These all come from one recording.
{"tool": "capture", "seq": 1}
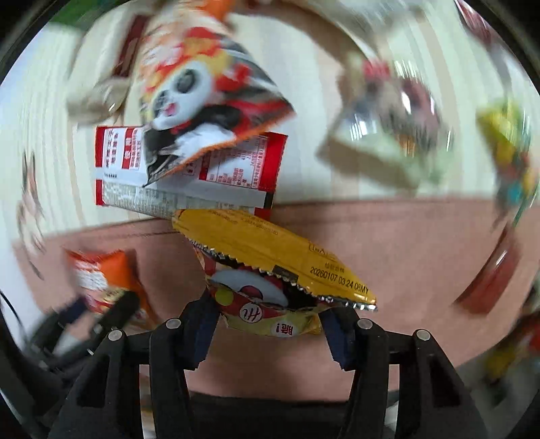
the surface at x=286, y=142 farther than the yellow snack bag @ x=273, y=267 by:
56 mm
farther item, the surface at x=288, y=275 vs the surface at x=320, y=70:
The surface at x=320, y=70
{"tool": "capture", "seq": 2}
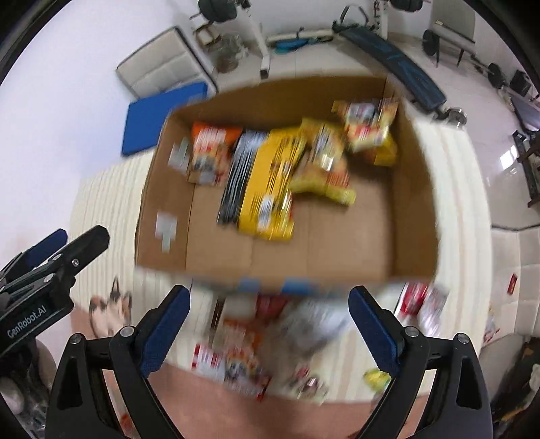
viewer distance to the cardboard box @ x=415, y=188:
196 mm
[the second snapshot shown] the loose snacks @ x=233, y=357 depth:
306 mm
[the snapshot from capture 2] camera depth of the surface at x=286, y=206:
287 mm
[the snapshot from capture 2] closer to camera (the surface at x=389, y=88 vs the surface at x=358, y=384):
The surface at x=389, y=88
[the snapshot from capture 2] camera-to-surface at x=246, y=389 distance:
293 mm
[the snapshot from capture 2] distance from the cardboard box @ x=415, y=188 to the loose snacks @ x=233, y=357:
369 mm
